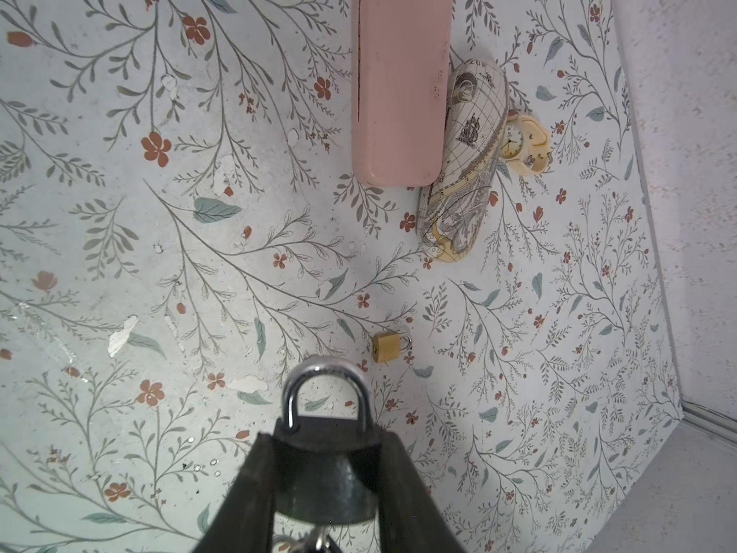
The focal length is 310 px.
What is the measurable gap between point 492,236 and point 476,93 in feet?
0.465

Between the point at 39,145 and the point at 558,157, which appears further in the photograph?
the point at 558,157

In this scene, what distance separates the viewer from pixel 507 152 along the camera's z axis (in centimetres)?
31.9

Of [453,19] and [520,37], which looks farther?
[520,37]

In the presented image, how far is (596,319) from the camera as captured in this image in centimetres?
48.2

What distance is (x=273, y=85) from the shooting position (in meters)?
0.215

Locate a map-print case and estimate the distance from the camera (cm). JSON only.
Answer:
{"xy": [464, 162], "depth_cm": 26.5}

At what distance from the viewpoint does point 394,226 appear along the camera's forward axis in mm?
289

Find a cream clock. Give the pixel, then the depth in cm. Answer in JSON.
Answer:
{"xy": [524, 143], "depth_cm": 30.4}

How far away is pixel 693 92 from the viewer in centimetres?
41.8

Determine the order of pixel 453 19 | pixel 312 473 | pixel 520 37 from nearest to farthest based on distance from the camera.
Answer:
1. pixel 312 473
2. pixel 453 19
3. pixel 520 37

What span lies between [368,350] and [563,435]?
0.385 metres

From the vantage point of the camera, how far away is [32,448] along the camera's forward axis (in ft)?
0.599

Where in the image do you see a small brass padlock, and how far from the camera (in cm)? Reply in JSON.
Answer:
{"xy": [387, 347], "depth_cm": 29.8}

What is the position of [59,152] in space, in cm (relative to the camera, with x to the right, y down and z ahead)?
(-18.6, -7.0, 16.3)

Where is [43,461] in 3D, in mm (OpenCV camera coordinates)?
(-224, 120, 187)

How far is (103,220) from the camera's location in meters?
0.179

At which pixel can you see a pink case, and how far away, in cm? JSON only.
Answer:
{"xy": [396, 96], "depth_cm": 23.0}

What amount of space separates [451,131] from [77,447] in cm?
36.0

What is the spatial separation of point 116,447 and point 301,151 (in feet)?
0.820

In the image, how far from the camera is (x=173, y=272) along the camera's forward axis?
8.08 inches
